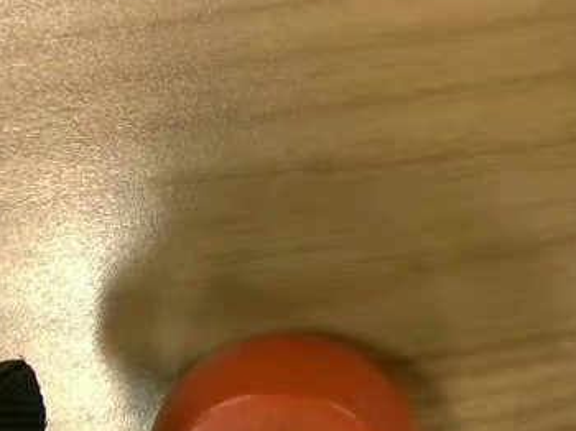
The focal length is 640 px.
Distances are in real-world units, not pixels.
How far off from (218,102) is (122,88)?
0.016m

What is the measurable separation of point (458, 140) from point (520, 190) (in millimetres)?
13

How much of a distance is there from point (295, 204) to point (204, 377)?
31 millimetres

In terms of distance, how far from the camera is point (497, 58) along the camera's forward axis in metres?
0.099

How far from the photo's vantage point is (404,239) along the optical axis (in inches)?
4.23

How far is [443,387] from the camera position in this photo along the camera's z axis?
11.3cm

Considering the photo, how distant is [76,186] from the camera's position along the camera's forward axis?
112 millimetres

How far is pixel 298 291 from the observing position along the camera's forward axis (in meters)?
0.111

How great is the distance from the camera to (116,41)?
106mm

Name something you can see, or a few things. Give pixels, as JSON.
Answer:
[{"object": "orange ring", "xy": [283, 397]}]

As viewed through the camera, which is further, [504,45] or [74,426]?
[74,426]

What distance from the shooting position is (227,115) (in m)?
0.106

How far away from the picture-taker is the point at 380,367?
0.113 metres

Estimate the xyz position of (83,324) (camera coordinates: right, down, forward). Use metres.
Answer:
(-0.036, 0.019, 0.117)

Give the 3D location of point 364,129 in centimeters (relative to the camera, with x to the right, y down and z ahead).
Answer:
(1.3, -1.4, 10.4)
